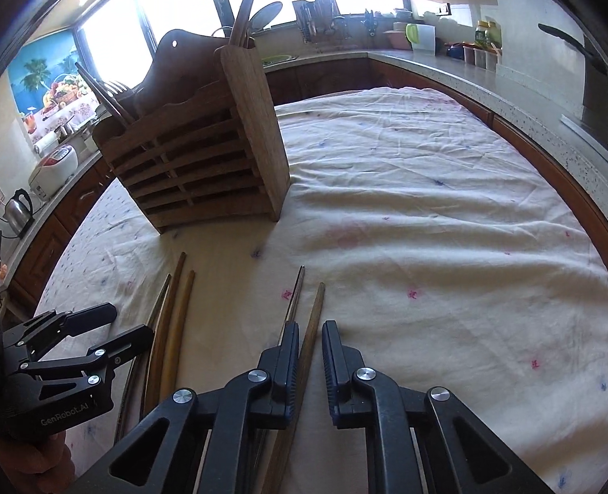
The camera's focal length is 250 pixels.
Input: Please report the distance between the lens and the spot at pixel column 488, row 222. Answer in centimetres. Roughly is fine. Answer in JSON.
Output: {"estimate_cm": 15}
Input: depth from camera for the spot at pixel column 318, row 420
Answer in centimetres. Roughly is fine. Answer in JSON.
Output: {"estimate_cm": 9}
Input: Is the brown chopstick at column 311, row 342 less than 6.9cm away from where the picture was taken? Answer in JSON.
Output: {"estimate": false}
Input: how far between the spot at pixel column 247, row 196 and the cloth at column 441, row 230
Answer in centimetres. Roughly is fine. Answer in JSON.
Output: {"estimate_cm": 14}
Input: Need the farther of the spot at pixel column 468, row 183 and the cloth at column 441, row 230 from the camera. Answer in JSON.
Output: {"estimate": "spot at pixel column 468, row 183"}
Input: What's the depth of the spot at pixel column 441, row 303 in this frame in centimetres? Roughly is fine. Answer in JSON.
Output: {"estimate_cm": 12}
